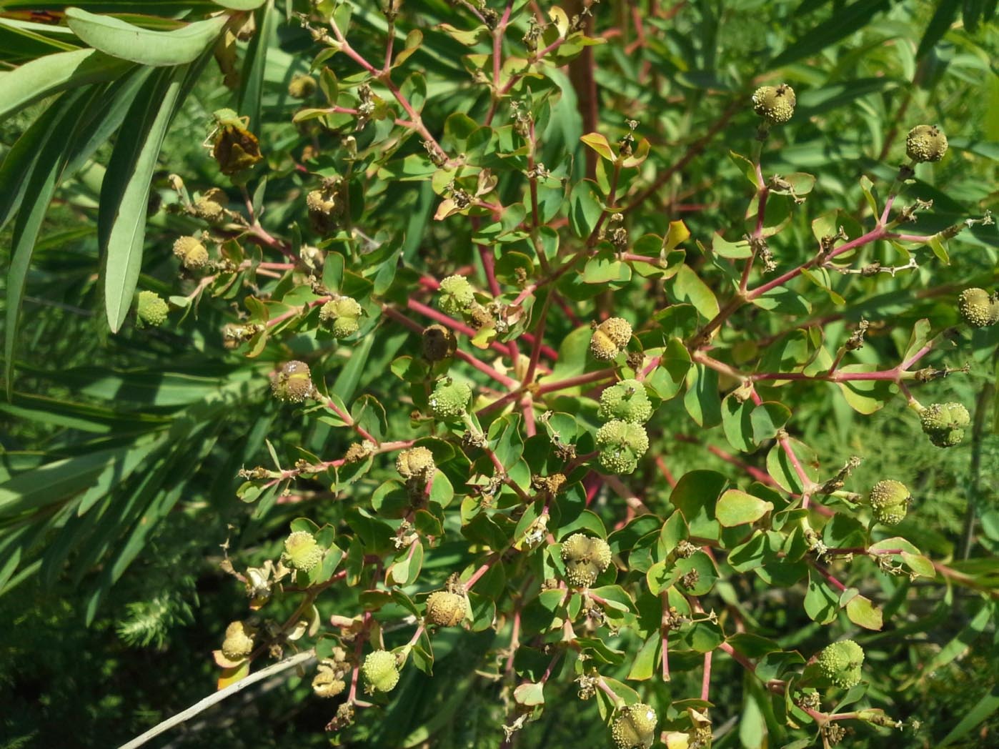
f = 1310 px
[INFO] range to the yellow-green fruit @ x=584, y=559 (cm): 13.5
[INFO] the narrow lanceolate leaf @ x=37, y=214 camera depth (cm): 14.9
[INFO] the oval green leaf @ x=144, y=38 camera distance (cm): 14.1
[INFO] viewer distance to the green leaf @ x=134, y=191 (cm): 15.3
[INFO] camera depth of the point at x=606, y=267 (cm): 14.8
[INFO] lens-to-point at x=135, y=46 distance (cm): 13.9
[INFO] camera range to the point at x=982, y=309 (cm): 14.1
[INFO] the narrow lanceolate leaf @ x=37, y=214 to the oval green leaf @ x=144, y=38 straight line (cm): 2.4
